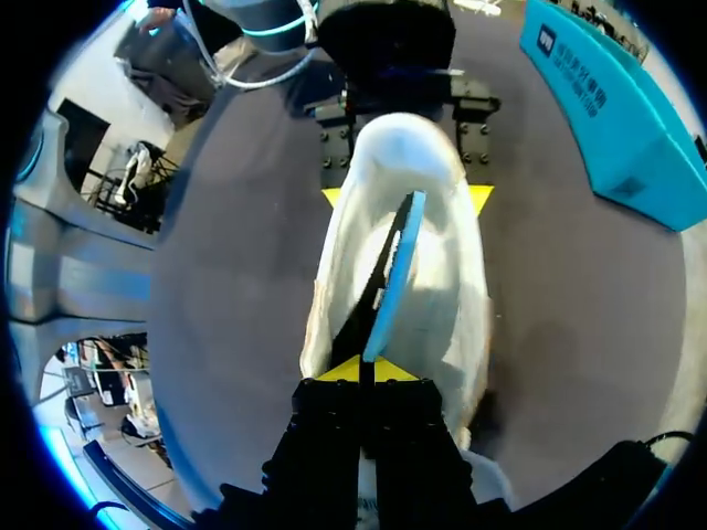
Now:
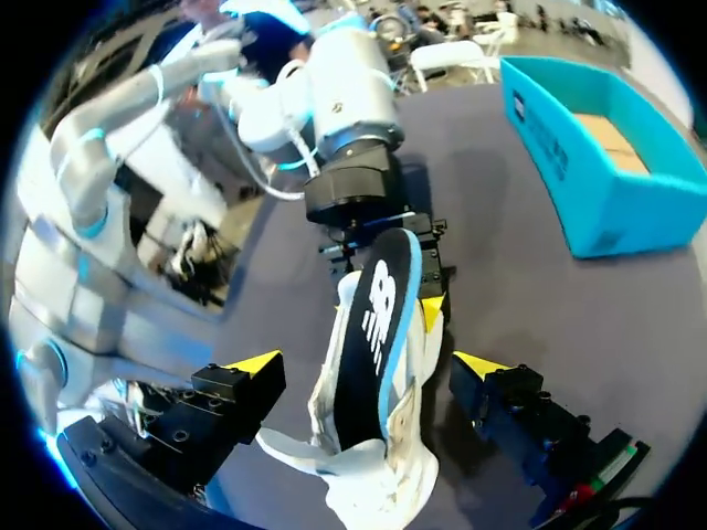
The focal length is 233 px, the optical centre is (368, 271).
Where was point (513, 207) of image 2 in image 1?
[534, 125]
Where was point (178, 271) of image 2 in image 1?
[121, 201]
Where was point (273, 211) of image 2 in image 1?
[230, 104]
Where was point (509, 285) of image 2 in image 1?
[537, 201]
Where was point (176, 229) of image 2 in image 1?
[121, 158]
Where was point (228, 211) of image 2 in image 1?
[175, 132]
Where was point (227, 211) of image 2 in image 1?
[173, 132]
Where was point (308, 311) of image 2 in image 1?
[272, 211]
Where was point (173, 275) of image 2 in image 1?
[115, 206]
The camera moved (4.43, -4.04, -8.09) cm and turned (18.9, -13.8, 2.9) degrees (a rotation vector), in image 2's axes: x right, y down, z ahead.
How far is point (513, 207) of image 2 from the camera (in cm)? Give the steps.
Same point in image 1: (534, 125)
Lens distortion: too large to triangulate
Depth ≈ 26.7 cm
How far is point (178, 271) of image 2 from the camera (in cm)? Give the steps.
Same point in image 1: (121, 201)
Lens distortion: too large to triangulate
Depth ≈ 158.8 cm
